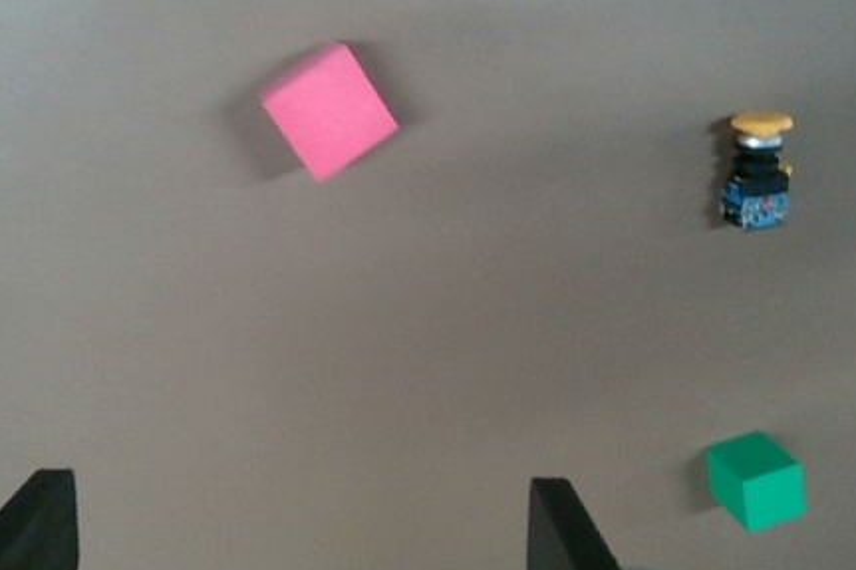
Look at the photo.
Prompt: Guess how far the pink cube is from the lens.
a. 30 centimeters
b. 45 centimeters
c. 69 centimeters
d. 19 centimeters
Response: b

Prompt: If I want the jaws centered on the pink cube vertically in the wrist view, how far up or down do I go?
a. 11 centimeters down
b. 11 centimeters up
Response: b

